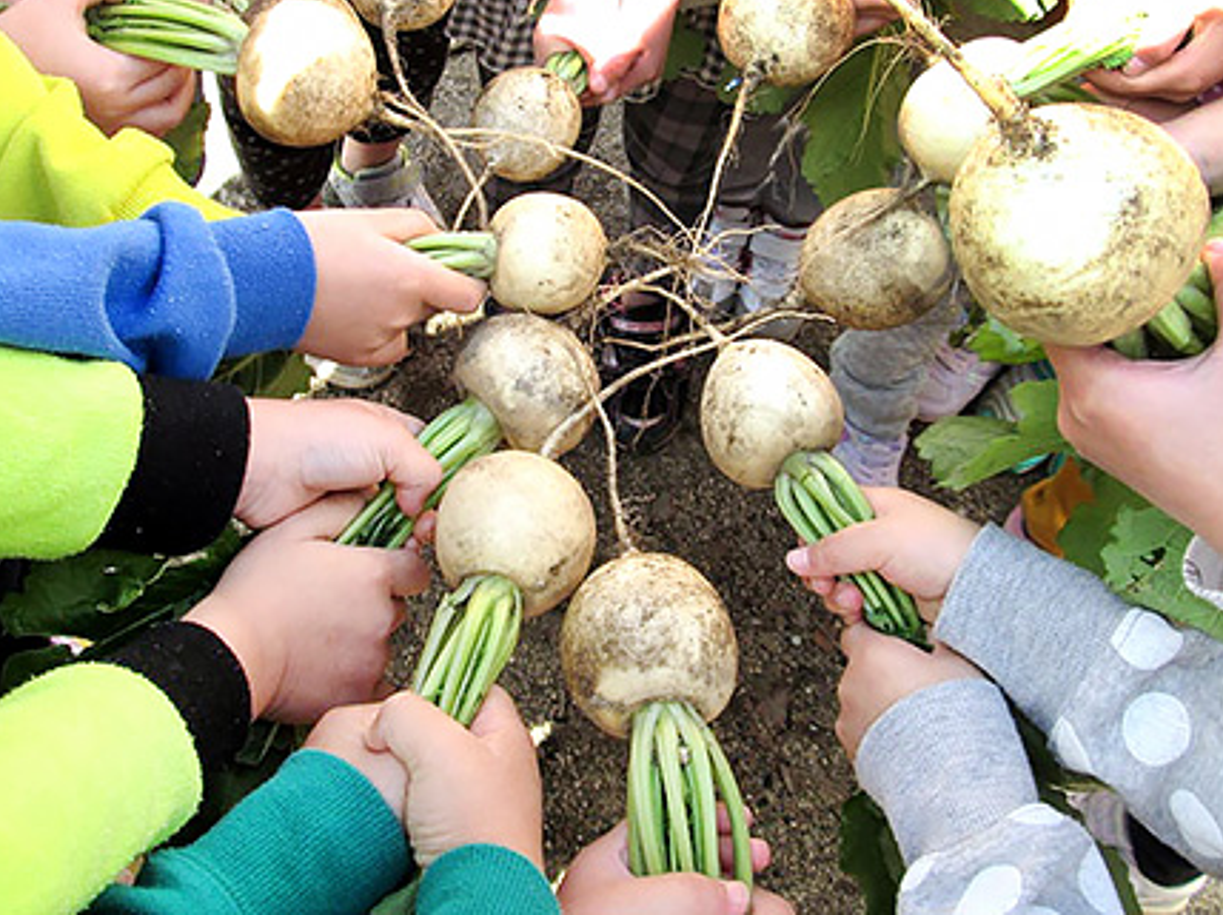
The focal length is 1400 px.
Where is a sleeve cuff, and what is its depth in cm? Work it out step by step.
Pixel: (945, 765)
Edges: (893, 830), (1002, 696)
Size in pixels = √((1002 - 893)² + (830 - 696)²) = 173 px
Real size ≈ 7.9 cm
Distance from the camera = focal length · real size / size in pixels = 1400 · 7.9 / 173 = 63.9 cm
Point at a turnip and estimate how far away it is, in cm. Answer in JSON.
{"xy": [1064, 206], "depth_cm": 58.2}
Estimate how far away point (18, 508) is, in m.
0.56
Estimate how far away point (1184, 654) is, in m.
0.64
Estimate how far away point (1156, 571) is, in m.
0.65
